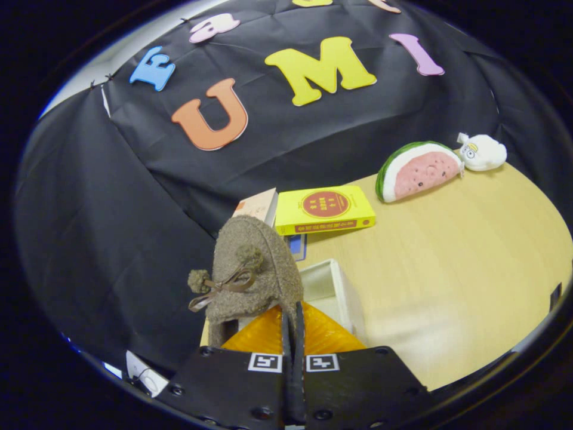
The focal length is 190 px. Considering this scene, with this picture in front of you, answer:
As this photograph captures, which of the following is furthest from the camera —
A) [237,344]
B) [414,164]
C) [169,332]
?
[169,332]

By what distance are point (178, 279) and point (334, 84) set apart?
3.909ft

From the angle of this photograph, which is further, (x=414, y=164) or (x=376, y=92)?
(x=376, y=92)

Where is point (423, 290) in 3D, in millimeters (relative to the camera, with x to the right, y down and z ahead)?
(271, 174, 282)

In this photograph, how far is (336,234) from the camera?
553mm

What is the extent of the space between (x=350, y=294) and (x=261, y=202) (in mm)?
479

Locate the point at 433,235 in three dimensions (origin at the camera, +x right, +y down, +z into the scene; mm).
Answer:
(359, 57, 368)

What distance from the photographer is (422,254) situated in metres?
0.350

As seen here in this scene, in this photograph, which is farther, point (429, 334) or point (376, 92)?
point (376, 92)

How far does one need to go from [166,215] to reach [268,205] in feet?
1.833

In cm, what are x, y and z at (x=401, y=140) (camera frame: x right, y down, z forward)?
(48.9, -37.6, 65.7)

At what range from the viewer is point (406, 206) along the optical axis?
0.496 m

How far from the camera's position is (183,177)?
0.801 m

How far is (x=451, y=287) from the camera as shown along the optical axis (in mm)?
244

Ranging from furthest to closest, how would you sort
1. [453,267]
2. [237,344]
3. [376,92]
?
[376,92] > [453,267] > [237,344]

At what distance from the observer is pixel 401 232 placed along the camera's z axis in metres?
0.437

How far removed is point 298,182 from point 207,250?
0.632 metres

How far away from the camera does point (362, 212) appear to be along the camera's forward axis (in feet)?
1.621

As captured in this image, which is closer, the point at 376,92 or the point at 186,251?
the point at 376,92

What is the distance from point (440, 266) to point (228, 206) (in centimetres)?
90.1

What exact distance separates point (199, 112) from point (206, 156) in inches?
9.31

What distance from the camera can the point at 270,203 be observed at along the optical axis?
625mm

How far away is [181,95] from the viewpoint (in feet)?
1.864
